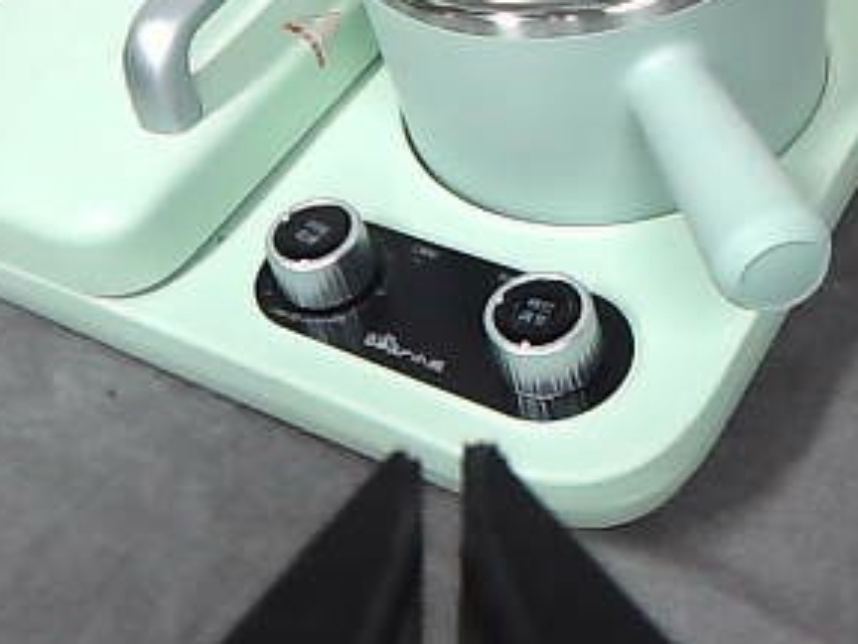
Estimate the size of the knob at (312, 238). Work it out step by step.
Physical span ≈ 3.7 cm
Edge pixels: (296, 205), (344, 301)
Apparent span = √((344 − 296)² + (301 − 205)²) = 107 px
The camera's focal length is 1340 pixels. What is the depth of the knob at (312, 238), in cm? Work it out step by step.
Depth = focal length × physical span / apparent span = 1340 × 3.7 / 107 = 46.3 cm
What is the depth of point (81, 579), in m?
0.446
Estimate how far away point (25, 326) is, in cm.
54.1
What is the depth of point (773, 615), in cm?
38.5
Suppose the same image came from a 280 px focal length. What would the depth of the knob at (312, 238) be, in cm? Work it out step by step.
Depth = focal length × physical span / apparent span = 280 × 3.7 / 107 = 9.7 cm
